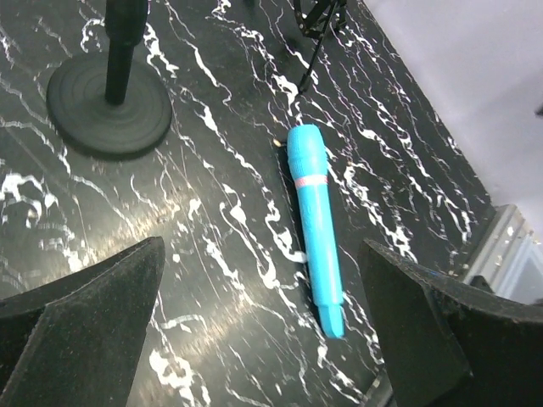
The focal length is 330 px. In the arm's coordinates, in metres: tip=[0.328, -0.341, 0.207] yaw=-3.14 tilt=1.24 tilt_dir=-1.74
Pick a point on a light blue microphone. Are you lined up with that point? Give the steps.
Light blue microphone: pixel (308, 160)
Going straight down, the gripper lands at: (168, 282)
Gap right in the picture ≈ 0.128 m
Gap up in the picture ≈ 0.135 m
Picture right, in the arm's axes = (cos(yaw), sin(yaw)) = (cos(-3.14), sin(-3.14)) = (-1.000, -0.002)
Picture up, in the arm's axes = (-sin(yaw), cos(yaw)) = (0.002, -1.000)
Move = gap right · picture right + gap up · picture up = 0.128 · (-1.000, -0.002) + 0.135 · (0.002, -1.000) = (-0.128, -0.135) m
Goal = tip + move = (0.328, -0.341) + (-0.128, -0.135) = (0.200, -0.476) m
Distance to move = √((-0.128)² + (-0.135)²) = 0.186 m
Lined up (within 0.02 m)? 0.186 ≥ 0.02, so no
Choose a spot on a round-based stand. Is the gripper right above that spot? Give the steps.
Round-based stand: pixel (127, 129)
Going straight down, the gripper lands at: (168, 282)
Gap right in the picture ≈ -0.056 m
Gap up in the picture ≈ 0.134 m
Picture right, in the arm's axes = (cos(yaw), sin(yaw)) = (cos(-3.14), sin(-3.14)) = (-1.000, -0.002)
Picture up, in the arm's axes = (-sin(yaw), cos(yaw)) = (0.002, -1.000)
Move = gap right · picture right + gap up · picture up = -0.056 · (-1.000, -0.002) + 0.134 · (0.002, -1.000) = (0.056, -0.134) m
Goal = tip + move = (0.328, -0.341) + (0.056, -0.134) = (0.384, -0.475) m
Distance to move = √(0.056² + (-0.134)²) = 0.145 m
Lined up (within 0.02 m)? 0.145 ≥ 0.02, so no
